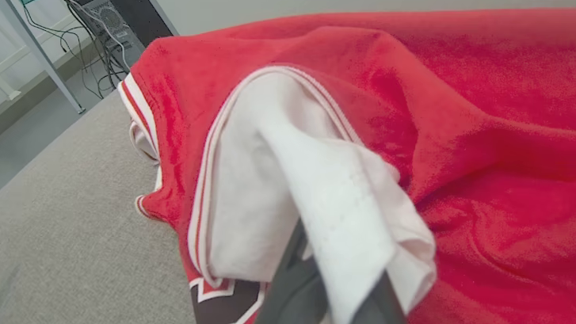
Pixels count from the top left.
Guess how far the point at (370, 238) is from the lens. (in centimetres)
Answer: 7.4 cm from the camera.
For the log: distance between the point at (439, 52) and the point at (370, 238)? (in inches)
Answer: roughly 4.8 in
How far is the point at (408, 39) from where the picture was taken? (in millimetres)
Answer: The depth is 171 mm.
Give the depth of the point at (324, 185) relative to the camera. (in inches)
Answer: The point at (324, 185) sits about 3.3 in away.
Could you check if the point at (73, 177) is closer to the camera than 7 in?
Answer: no
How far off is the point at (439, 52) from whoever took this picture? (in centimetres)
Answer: About 16.5 cm.
